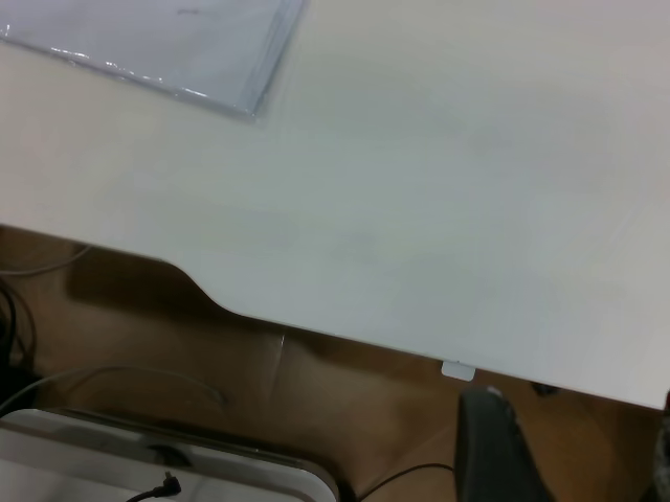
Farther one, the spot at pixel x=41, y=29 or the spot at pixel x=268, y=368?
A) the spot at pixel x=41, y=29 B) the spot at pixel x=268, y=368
B
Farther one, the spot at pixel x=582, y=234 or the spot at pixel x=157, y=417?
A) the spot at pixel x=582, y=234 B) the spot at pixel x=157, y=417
B
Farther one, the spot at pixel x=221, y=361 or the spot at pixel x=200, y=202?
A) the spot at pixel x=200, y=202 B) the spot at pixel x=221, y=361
B
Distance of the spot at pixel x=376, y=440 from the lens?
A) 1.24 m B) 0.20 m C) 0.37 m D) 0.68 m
A
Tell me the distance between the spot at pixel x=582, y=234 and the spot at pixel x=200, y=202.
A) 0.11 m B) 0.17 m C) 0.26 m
C
